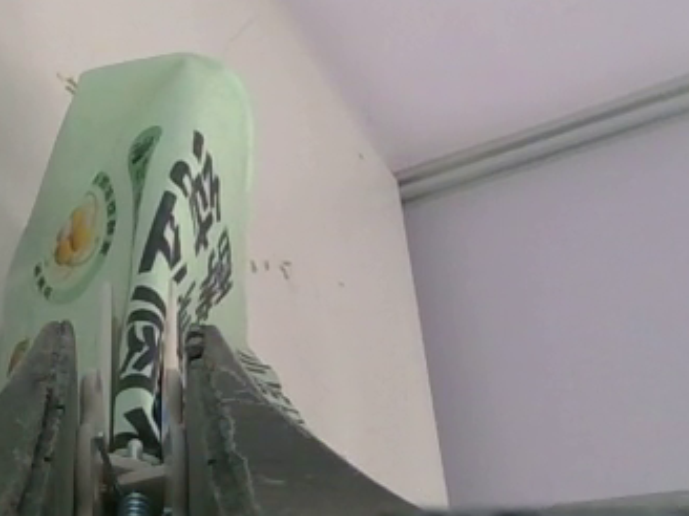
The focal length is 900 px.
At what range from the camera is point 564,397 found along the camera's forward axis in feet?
2.807

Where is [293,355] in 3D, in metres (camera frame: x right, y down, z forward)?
(-0.035, 0.061, 0.572)

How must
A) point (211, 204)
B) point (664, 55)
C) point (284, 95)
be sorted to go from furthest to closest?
point (664, 55) > point (284, 95) > point (211, 204)

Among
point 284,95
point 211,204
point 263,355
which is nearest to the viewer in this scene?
point 211,204

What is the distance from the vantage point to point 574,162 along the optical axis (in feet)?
3.150

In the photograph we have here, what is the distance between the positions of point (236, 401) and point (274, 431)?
1.0 centimetres

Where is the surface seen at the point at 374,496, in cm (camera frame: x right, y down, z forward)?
(0.2, 2.1, 8.4)

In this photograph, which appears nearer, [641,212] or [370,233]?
[370,233]

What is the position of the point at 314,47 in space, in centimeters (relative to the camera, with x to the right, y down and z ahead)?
(-3.0, -18.8, 81.2)

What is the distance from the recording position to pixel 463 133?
0.952 meters

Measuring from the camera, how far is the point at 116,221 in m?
0.159

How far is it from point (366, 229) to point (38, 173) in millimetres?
470

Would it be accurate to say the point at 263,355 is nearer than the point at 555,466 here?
Yes

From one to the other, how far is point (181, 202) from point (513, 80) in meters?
0.776

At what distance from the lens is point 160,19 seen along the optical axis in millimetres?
527

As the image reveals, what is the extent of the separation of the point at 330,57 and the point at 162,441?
0.729m

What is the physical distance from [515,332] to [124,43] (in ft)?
1.766

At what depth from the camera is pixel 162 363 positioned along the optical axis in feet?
0.450

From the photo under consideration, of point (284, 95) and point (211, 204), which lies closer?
point (211, 204)

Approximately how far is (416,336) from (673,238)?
0.792ft

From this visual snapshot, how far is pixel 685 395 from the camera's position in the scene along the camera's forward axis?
2.688 ft

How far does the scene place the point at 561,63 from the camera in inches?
34.83

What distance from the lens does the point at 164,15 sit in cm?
53.7
